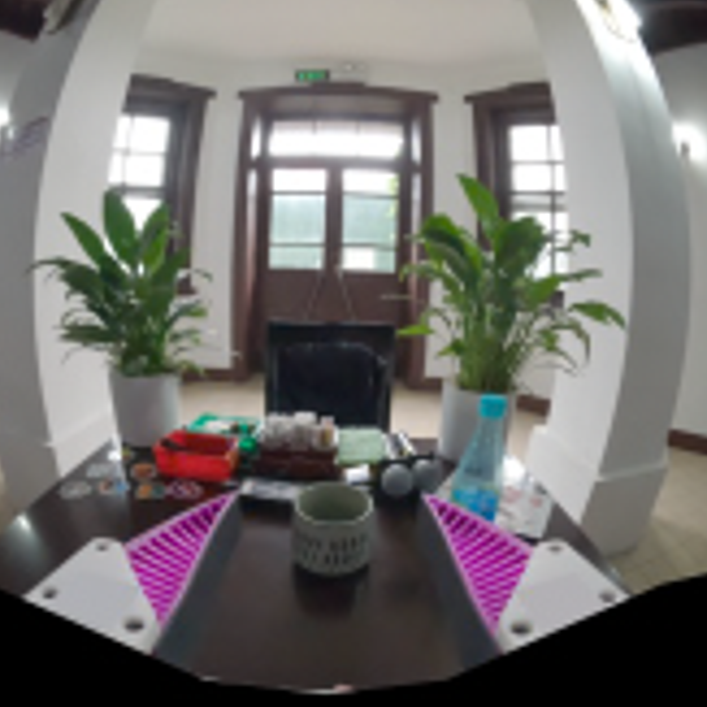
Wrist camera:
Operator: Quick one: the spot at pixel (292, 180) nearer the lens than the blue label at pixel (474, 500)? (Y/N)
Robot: N
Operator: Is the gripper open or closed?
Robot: The gripper is open.
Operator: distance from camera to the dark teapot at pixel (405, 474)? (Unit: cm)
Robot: 58.2
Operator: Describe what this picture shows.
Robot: A gripper with magenta ribbed fingers is over a dark table holding a pale patterned cup, a red container, a bottle and other small items, with two potted plants, a dark chair and a brown double door with glass panes beyond.
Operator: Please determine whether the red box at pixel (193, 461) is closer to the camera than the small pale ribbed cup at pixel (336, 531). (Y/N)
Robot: N
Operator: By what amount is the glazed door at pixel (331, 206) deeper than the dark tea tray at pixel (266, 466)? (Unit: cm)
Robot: 304.4
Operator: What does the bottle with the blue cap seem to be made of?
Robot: Clear plastic
